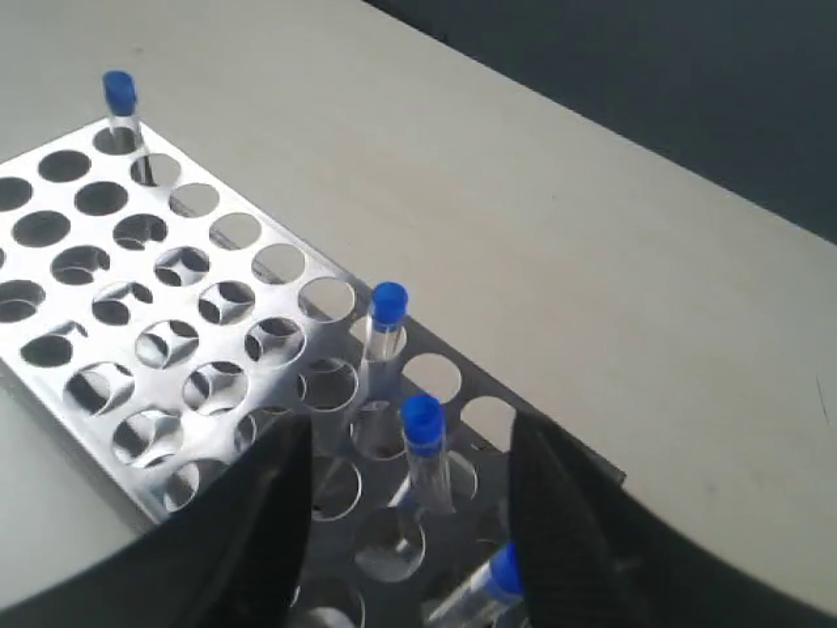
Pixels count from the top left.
- Along the gripper's forward direction, how far do the fingertips have left to the tube at [421, 421]? Measure in centimetres. Answer in JSON.
- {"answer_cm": 5.5}
